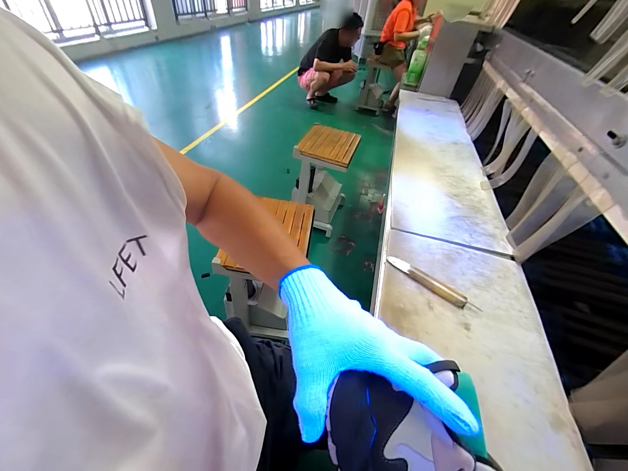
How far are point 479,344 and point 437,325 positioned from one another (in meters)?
0.07

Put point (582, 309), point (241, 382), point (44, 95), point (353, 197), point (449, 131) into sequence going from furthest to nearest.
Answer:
point (353, 197), point (449, 131), point (582, 309), point (241, 382), point (44, 95)

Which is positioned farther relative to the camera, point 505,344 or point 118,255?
point 505,344

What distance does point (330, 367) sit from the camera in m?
0.24

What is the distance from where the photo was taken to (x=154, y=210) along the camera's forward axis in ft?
0.99

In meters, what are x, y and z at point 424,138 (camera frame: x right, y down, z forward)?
(0.455, -0.399, 1.116)

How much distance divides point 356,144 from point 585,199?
1229mm

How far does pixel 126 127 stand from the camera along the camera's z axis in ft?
0.79

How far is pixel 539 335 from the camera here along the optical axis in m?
0.49

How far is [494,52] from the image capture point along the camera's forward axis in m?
1.18

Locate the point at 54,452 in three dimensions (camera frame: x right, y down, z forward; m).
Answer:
(-0.163, 0.136, 0.170)

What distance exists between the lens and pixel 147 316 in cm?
29.5

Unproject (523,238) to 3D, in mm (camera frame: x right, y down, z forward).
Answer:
(486, 8, 627)

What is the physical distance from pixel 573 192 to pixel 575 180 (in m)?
0.03

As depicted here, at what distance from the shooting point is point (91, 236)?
0.756 feet

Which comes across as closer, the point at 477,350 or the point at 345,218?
the point at 477,350

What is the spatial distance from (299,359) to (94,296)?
0.18m

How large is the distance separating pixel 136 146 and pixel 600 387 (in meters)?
0.65

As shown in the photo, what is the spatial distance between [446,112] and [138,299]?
148.0 cm

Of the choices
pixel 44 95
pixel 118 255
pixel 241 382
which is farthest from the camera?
pixel 241 382

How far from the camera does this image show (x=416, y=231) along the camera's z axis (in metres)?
0.66

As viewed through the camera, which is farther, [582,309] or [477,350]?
[582,309]

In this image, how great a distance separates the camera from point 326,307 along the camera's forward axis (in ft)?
0.85
